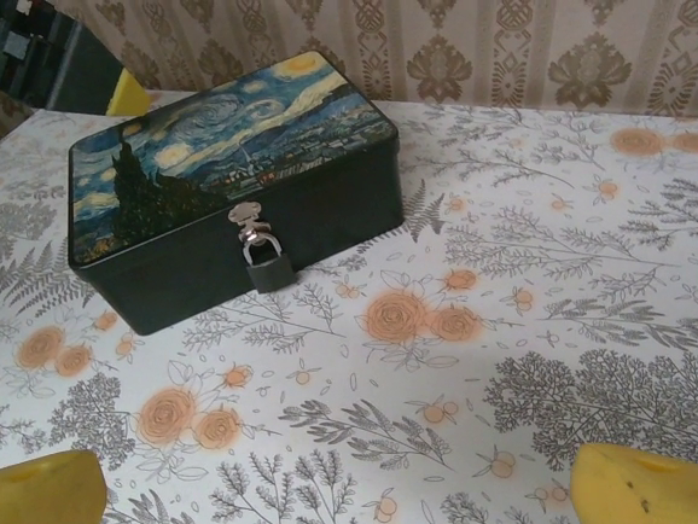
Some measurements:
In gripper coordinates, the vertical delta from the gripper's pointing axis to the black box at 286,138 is 2.5 centimeters up.
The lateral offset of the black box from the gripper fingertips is 3.3 centimeters to the left.
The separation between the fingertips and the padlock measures 27.3 centimeters.
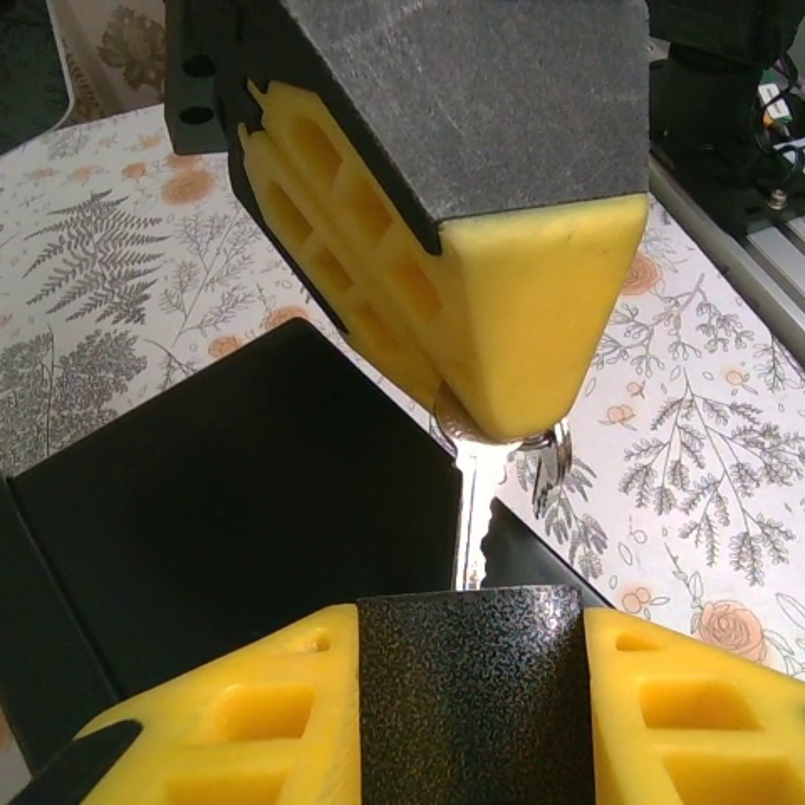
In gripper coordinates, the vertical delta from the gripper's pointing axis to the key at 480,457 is 1.8 centimeters up.
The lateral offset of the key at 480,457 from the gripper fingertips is 0.1 centimeters to the right.
